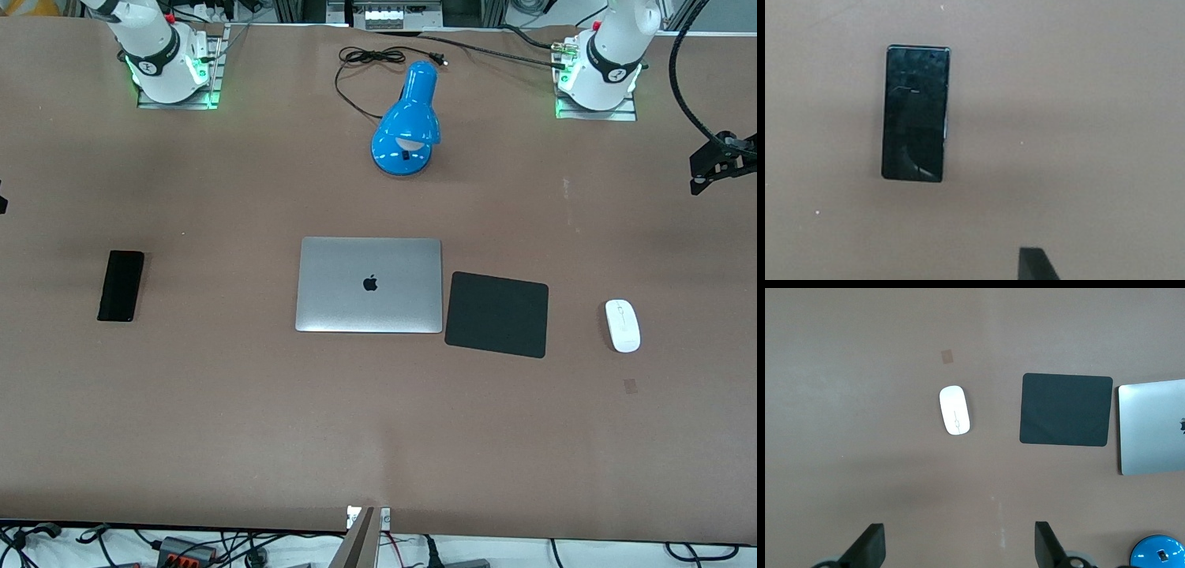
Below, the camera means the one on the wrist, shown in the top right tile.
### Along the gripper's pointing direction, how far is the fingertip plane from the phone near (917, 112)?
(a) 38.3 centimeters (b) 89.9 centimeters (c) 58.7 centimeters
a

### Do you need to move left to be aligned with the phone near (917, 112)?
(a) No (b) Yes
a

